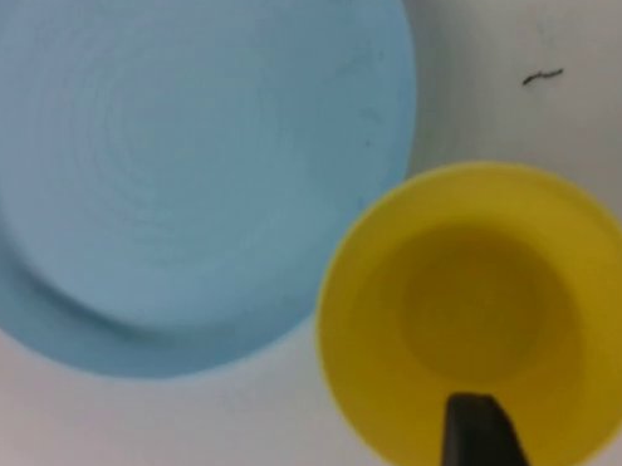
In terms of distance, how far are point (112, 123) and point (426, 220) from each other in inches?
5.24

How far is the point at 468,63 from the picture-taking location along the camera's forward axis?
272 mm

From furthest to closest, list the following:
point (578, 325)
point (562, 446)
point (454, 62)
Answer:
point (454, 62) > point (578, 325) > point (562, 446)

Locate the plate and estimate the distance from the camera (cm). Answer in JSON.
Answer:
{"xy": [163, 141], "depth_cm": 29.1}

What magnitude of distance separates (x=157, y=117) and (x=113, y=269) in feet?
0.20

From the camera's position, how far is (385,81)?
275 mm

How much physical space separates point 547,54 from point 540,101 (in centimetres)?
1.6

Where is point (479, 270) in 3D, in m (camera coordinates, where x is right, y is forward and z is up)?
(0.058, 0.265, -0.013)

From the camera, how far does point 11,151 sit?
0.30 metres

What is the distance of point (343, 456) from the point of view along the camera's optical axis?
270 millimetres

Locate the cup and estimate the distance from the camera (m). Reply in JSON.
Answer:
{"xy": [484, 293], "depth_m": 0.265}

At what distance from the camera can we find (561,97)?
0.873ft

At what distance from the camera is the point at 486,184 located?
211mm

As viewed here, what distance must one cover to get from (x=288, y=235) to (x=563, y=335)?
0.10m

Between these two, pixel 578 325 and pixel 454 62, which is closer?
pixel 578 325

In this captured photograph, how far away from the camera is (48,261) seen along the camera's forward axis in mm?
297

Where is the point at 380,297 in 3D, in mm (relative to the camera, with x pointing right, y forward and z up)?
(23, 258, -22)

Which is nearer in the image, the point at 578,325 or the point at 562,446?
the point at 562,446

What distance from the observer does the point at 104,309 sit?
29.2 cm
